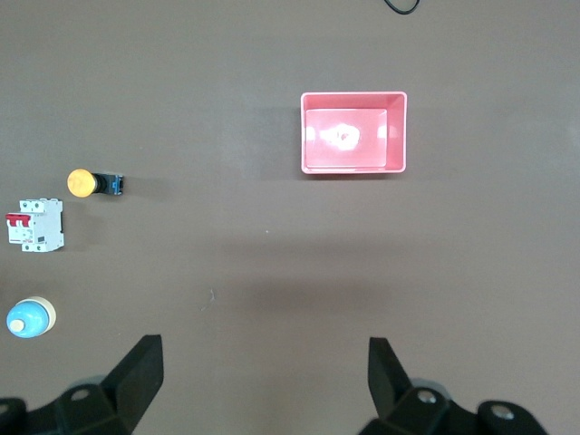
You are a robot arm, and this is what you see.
Please compute the straight-line distance between the pink box near [353, 130] and the yellow button near [82, 181]. (in mm) A rough figure will do.
399
Report the depth value at the pink box. (in mm) A rough figure will do.
545
Tell me the width of the pink box in the real world. (in mm) A rough figure will do.
152
In the real world, how wide is the yellow button (mm)? A rough figure will do.
36
